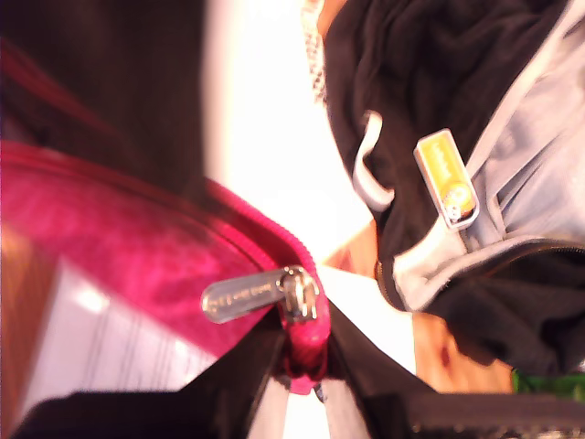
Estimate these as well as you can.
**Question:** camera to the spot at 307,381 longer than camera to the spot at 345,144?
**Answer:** No.

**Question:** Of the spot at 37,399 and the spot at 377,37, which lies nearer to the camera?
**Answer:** The spot at 37,399.

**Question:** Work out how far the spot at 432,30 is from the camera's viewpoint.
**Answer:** 0.431 meters.

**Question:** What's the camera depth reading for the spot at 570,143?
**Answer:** 0.390 meters.

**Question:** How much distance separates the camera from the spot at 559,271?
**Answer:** 0.388 meters.

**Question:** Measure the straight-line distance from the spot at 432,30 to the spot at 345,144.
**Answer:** 0.154 meters.

